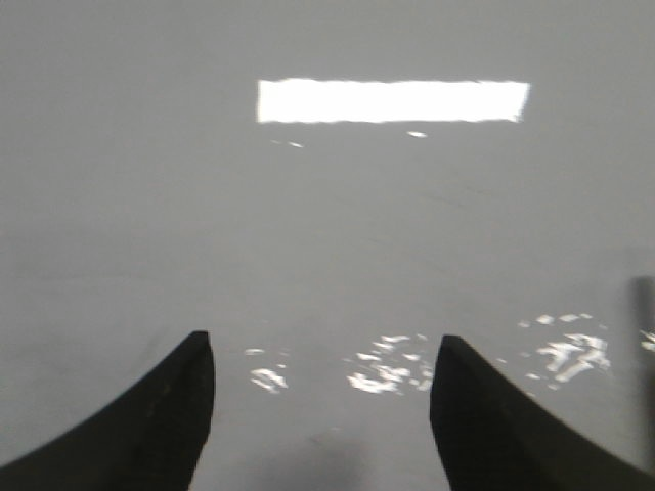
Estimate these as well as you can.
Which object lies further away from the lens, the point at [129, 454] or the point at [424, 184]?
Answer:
point at [424, 184]
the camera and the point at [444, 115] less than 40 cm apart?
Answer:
Yes.
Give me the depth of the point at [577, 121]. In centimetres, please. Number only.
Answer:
21.8
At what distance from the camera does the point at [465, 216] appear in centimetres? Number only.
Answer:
20.0
